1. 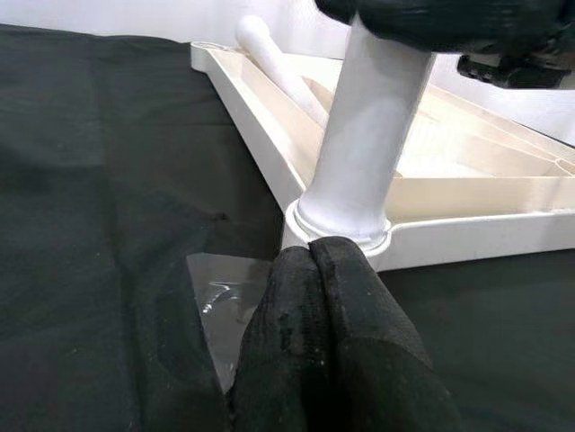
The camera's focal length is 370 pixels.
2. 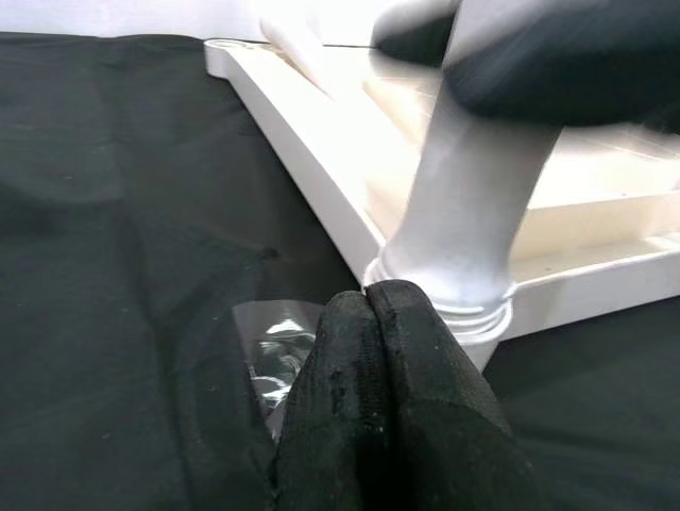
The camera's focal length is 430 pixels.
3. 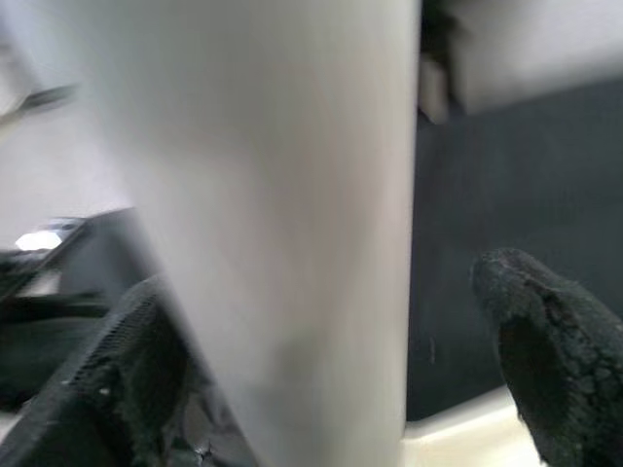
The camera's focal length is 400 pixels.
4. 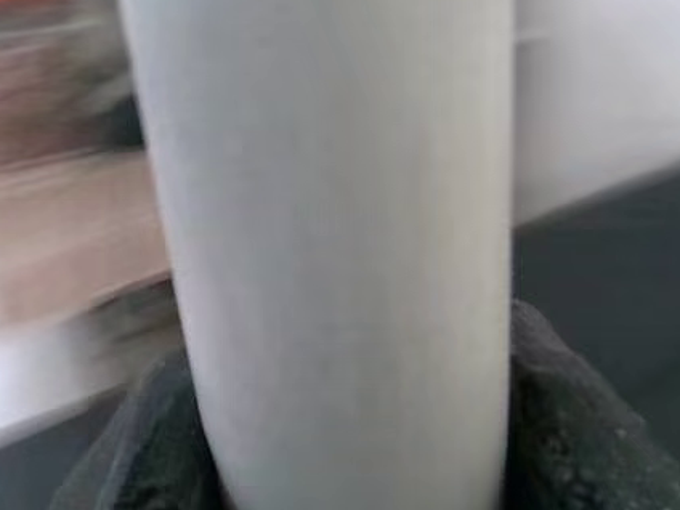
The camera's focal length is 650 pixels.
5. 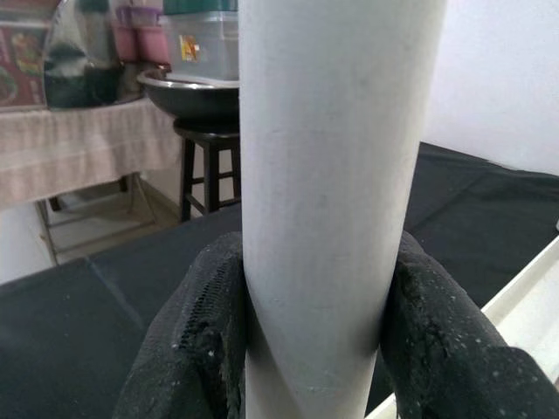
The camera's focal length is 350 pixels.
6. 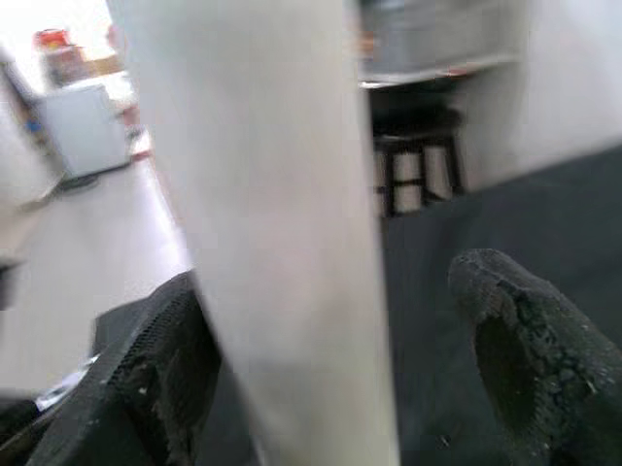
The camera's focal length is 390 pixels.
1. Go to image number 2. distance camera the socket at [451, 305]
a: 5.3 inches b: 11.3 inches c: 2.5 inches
a
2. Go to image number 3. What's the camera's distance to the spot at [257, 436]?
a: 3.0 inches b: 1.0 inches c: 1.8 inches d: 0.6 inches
a
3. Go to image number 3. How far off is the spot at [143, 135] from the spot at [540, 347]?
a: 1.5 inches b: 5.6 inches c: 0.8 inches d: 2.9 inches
d
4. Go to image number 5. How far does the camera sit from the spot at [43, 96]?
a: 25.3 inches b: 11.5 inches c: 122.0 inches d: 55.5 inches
a
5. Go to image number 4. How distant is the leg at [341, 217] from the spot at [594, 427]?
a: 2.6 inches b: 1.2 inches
b
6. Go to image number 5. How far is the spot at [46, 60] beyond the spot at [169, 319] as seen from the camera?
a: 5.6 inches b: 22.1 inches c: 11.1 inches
b
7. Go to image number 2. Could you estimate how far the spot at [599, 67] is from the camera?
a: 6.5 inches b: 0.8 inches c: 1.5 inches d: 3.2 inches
d
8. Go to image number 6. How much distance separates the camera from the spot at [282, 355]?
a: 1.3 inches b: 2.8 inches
b
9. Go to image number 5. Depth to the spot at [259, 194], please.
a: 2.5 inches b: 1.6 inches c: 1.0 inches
a
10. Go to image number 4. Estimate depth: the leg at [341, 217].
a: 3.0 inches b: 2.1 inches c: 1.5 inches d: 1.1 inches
b
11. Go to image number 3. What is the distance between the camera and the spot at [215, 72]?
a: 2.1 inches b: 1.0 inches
a
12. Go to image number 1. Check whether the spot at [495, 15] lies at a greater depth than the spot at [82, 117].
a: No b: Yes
a
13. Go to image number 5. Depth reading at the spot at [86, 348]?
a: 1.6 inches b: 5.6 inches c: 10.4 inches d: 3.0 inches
c
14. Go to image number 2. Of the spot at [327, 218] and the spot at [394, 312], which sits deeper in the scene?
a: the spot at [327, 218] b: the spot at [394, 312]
a
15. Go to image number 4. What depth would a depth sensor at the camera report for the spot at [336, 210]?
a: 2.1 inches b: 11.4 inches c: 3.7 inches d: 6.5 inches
a
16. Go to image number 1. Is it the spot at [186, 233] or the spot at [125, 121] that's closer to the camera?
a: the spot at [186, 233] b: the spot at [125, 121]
a
